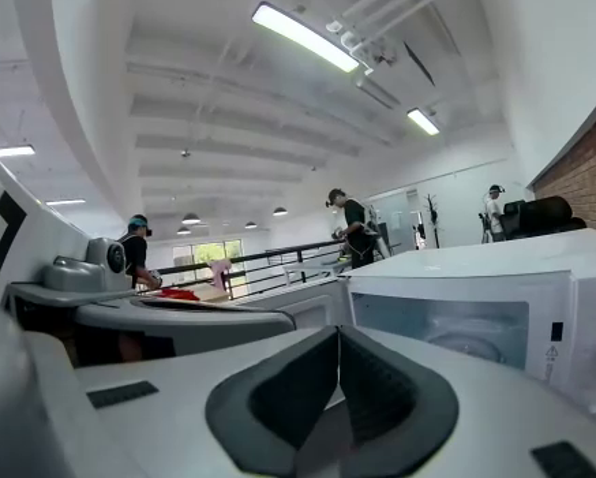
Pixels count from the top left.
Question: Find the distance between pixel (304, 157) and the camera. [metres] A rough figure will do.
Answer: 5.2 m

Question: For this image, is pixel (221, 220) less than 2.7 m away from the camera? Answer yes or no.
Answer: no

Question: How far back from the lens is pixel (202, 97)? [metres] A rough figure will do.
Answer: 2.7 m

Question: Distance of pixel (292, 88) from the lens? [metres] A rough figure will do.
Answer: 2.8 m

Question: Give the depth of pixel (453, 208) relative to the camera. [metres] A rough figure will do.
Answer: 3.6 m

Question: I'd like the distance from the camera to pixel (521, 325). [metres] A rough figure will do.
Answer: 0.3 m

